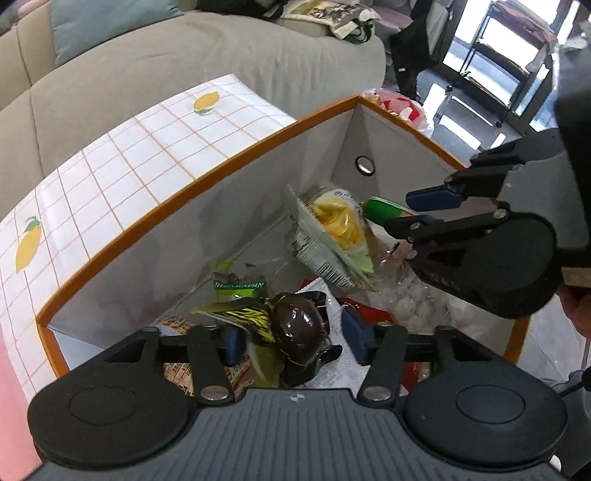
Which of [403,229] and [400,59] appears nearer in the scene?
[403,229]

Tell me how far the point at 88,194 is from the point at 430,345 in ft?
1.210

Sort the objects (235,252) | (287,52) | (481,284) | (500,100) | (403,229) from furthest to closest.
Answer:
(500,100) → (287,52) → (235,252) → (403,229) → (481,284)

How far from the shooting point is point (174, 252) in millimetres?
166

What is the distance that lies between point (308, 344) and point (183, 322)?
0.098 meters

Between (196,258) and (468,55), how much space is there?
200.2 cm

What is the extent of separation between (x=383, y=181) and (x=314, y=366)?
19.7 cm

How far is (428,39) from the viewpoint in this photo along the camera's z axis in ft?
2.496

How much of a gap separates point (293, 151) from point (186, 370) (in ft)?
0.550

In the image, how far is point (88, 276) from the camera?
0.372 feet

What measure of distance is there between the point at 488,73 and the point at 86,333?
85.18 inches

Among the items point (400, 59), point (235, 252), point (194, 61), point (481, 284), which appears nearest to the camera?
point (481, 284)

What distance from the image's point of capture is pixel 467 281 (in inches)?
3.84

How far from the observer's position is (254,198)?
8.00 inches

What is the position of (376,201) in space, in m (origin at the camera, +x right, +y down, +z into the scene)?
(0.065, -0.037, 0.217)

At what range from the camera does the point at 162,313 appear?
20.5cm

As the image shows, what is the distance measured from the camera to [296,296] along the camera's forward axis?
158 millimetres

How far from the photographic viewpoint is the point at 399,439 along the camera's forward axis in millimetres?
44

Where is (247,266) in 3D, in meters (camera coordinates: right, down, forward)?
(-0.044, 0.016, 0.237)

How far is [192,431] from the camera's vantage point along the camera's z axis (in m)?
0.046

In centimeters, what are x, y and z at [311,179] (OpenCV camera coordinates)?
(1.4, -6.6, 26.4)

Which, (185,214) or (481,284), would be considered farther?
(185,214)

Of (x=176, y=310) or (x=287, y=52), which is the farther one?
(x=287, y=52)
